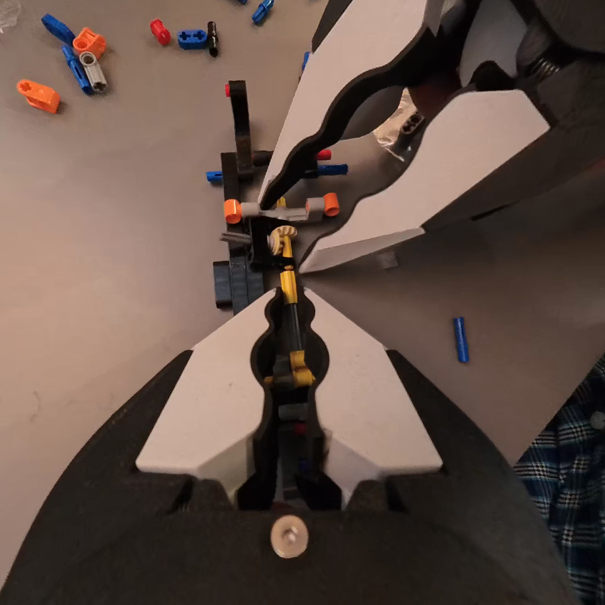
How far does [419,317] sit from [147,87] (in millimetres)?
189

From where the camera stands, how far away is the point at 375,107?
14.5cm

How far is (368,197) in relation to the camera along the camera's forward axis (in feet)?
0.394

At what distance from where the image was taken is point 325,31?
11.5cm

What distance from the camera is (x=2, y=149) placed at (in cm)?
14.9

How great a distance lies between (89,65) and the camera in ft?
0.512

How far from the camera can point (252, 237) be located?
147 millimetres

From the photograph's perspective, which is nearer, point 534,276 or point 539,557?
point 539,557

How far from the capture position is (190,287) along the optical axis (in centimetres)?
15.2

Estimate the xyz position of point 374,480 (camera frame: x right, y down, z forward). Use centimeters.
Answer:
(1.4, 3.5, 5.8)

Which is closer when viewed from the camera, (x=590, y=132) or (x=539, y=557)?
(x=539, y=557)

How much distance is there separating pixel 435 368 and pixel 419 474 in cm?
11.6

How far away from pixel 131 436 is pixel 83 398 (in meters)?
0.093

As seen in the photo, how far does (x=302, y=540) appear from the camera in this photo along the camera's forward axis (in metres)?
0.047

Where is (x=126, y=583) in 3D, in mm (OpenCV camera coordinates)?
(-25, 40, 41)

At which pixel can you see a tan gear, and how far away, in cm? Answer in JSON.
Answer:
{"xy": [282, 238], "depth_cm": 15.1}

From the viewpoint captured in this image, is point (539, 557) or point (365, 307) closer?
point (539, 557)

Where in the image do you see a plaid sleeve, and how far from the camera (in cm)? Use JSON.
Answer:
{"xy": [599, 492], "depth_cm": 14.4}

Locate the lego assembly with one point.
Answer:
[242, 202]

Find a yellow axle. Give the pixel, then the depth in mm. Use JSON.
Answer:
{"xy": [288, 281], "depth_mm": 149}
